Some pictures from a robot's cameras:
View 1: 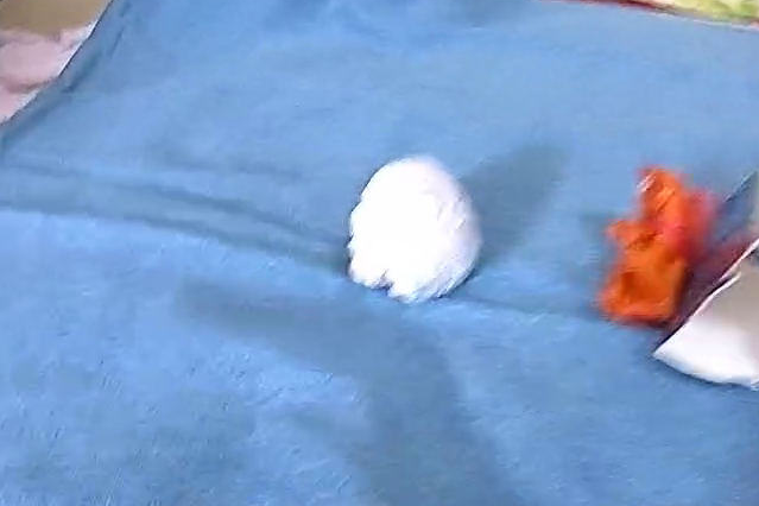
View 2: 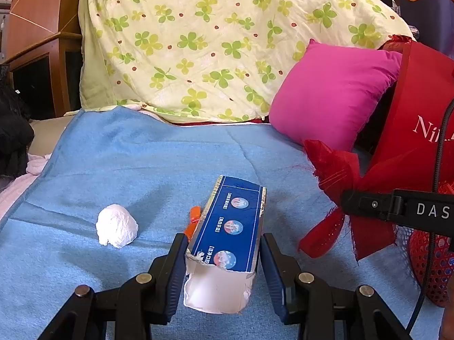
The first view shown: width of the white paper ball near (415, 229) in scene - 0.053 metres
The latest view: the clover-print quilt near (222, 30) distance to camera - 0.759 metres
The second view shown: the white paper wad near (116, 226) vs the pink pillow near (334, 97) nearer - The white paper wad
